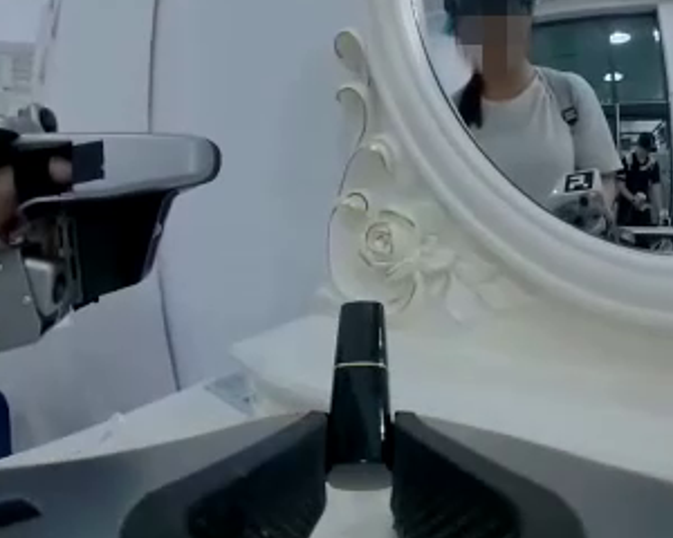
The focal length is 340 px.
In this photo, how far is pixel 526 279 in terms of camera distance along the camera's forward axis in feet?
0.82

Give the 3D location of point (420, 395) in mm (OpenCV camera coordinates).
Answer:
(61, 95, 241)

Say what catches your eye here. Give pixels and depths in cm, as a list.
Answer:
- lipstick (360,368): 11.7 cm

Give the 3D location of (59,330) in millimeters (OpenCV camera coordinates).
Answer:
(-663, 153, 700)

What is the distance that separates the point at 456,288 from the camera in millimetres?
304

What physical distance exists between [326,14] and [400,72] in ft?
0.58

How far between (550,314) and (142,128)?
3.086 ft

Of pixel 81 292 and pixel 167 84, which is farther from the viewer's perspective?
pixel 167 84

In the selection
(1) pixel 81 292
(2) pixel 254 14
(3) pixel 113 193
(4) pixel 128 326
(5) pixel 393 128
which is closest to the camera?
(3) pixel 113 193

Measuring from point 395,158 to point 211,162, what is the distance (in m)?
0.19

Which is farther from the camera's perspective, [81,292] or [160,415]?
[160,415]

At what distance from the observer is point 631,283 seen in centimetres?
19.6

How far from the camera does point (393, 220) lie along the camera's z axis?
1.069ft

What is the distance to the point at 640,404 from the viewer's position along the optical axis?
0.18 meters

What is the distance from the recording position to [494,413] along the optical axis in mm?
208

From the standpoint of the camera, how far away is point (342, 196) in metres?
0.36

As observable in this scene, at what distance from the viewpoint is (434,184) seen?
0.29m

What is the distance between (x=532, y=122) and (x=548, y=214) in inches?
3.52
